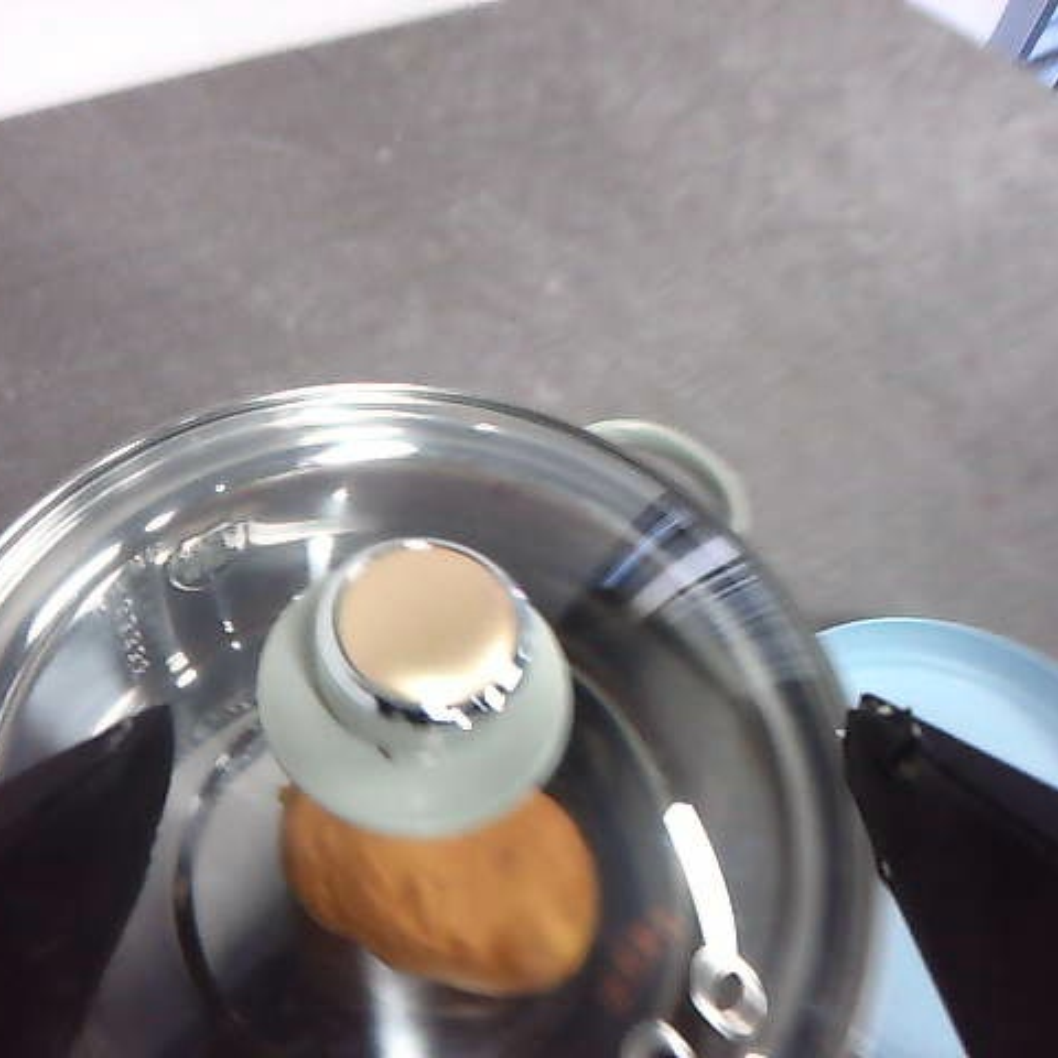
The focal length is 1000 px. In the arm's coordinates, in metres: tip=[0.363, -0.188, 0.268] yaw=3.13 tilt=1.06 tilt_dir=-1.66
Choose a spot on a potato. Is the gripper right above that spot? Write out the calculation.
Potato: pixel (444, 893)
Where the gripper would land: below the picture
Error right in the picture ~ 0.000 m
Error up in the picture ~ 0.032 m
Picture right, in the arm's axes = (cos(yaw), sin(yaw)) = (cos(3.13), sin(3.13)) = (-1.000, 0.012)
Picture up, in the arm's axes = (-sin(yaw), cos(yaw)) = (-0.012, -1.000)
Move = error right * picture right + error up * picture up = 0.000 * (-1.000, 0.012) + 0.032 * (-0.012, -1.000) = (0.000, -0.032) m
New position = tip + move = (0.363, -0.188) + (0.000, -0.032) = (0.363, -0.220) m
Length of the move = sqrt(0.000**2 + (-0.032)**2) = 0.032 m
Lined up (within 0.02 m)? 0.032 >= 0.02, so no
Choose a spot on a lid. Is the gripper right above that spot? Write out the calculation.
Lid: pixel (124, 596)
Where the gripper would land: below the picture
Error right in the picture ~ -0.095 m
Error up in the picture ~ 0.104 m
Picture right, in the arm's axes = (cos(yaw), sin(yaw)) = (cos(3.13), sin(3.13)) = (-1.000, 0.012)
Picture up, in the arm's axes = (-sin(yaw), cos(yaw)) = (-0.012, -1.000)
Move = error right * picture right + error up * picture up = -0.095 * (-1.000, 0.012) + 0.104 * (-0.012, -1.000) = (0.094, -0.105) m
New position = tip + move = (0.363, -0.188) + (0.094, -0.105) = (0.457, -0.293) m
Length of the move = sqrt(0.094**2 + (-0.105)**2) = 0.141 m
Lined up (within 0.02 m)? 0.141 >= 0.02, so no
